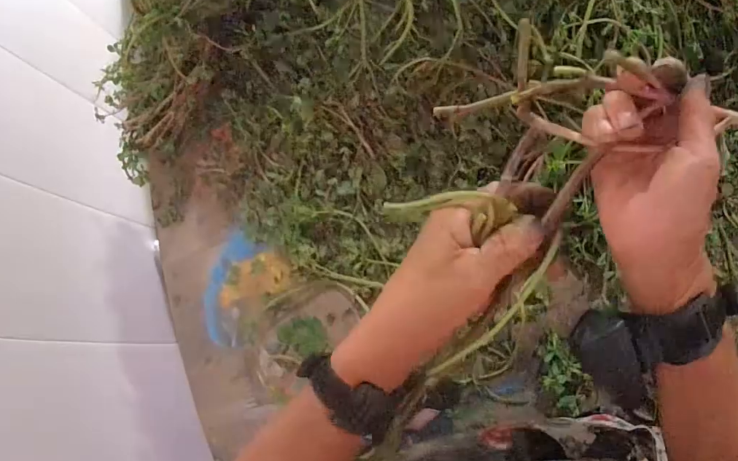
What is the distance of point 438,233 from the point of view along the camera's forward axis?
0.251m

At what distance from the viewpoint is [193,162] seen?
0.527m

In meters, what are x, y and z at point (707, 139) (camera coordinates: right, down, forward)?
(0.180, -0.050, 0.187)

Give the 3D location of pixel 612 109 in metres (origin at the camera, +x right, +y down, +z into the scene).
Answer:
(0.132, -0.067, 0.214)

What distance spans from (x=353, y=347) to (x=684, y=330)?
0.639 ft

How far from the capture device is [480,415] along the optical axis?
0.377 meters

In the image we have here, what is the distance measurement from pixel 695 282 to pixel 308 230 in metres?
0.350

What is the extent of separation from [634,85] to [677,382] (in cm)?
18.2

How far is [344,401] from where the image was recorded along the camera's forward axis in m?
0.254

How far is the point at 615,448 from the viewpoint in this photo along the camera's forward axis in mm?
291

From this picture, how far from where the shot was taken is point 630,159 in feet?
0.740

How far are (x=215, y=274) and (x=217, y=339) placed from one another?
0.073 meters

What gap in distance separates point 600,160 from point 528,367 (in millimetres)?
216

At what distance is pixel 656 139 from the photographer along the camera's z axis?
0.222 metres

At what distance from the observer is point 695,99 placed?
0.620 ft

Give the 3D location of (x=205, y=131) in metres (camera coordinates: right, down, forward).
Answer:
(-0.208, -0.123, 0.529)

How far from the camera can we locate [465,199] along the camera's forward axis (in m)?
0.266

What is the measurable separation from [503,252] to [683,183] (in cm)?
10.8
